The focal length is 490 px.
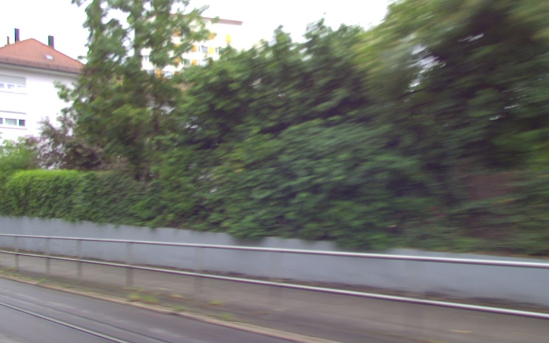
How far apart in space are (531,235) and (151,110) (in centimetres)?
987

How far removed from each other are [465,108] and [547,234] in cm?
221

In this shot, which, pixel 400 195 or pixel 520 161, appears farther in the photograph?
pixel 400 195

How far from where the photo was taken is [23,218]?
63.2ft

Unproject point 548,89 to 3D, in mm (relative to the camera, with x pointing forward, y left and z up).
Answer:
(6676, -3685, 1062)

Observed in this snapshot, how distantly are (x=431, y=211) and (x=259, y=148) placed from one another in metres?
4.00

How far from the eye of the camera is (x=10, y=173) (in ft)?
66.1

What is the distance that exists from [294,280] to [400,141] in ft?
10.4

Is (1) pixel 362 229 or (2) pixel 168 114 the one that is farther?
(2) pixel 168 114

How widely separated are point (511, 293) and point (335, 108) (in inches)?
189

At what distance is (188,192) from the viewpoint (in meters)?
11.8

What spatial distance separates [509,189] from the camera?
7.02m

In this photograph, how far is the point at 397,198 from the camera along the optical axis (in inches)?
321

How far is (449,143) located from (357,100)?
276 cm

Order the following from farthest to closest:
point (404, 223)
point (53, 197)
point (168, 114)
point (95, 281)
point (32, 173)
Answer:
point (32, 173) → point (53, 197) → point (168, 114) → point (95, 281) → point (404, 223)

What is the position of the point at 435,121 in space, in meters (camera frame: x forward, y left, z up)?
(8.06, -2.63, 0.78)

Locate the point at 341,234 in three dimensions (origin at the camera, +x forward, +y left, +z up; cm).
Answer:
(868, -119, -109)

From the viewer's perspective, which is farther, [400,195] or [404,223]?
[404,223]

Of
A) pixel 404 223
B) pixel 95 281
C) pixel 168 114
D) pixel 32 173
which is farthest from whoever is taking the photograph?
pixel 32 173

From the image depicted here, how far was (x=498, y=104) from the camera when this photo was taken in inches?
276

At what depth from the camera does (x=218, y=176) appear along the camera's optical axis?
1098 centimetres

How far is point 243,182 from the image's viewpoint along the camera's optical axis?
34.3 ft

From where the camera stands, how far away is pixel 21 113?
40865 mm
